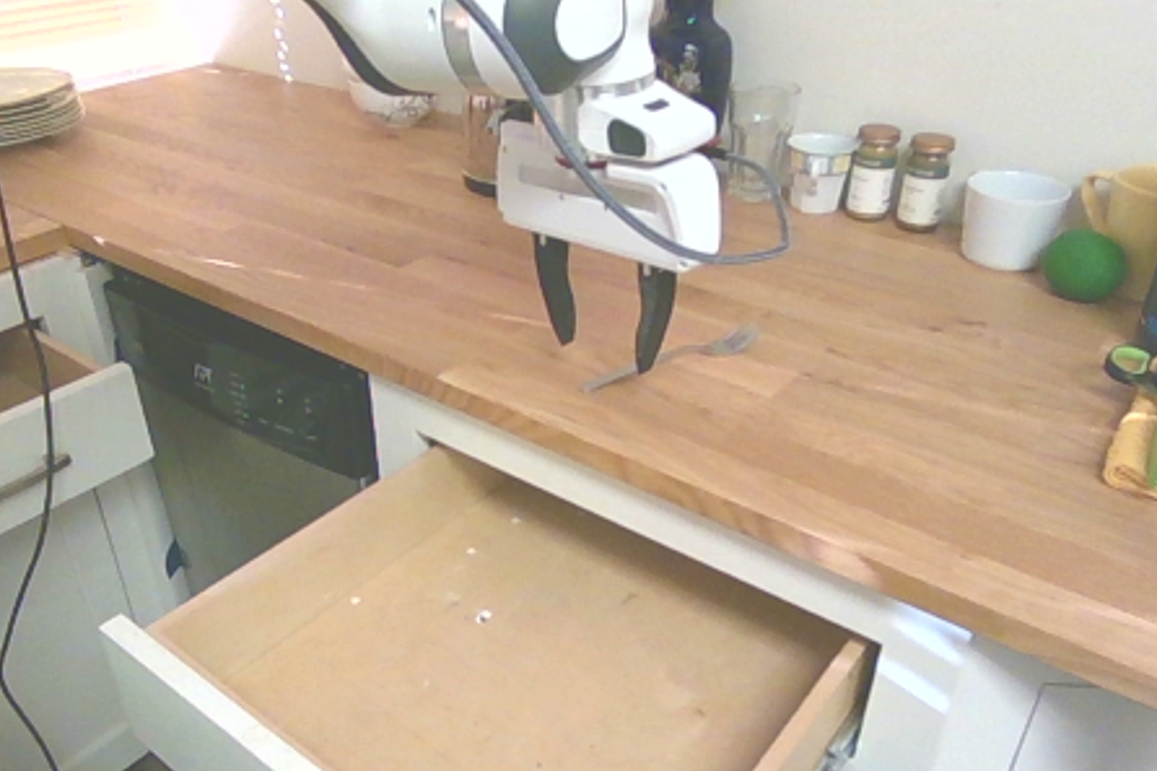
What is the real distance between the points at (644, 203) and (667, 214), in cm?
2.4
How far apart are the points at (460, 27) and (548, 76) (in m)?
0.058
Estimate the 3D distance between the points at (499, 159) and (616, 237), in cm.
12.6
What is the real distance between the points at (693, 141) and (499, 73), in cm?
14.7
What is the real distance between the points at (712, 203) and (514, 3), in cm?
19.8
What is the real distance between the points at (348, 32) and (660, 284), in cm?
27.3
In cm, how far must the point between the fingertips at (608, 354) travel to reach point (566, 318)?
4.7
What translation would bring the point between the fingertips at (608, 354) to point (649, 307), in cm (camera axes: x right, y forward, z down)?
2.4, -7.2, -2.9
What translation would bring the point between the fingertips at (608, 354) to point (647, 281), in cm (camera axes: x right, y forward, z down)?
2.0, -8.1, -4.7
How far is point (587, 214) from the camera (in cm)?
74.3
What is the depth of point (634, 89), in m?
0.678
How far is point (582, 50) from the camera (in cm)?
60.2
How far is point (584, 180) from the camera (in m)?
0.735
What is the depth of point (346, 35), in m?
0.641
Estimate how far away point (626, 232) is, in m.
0.721
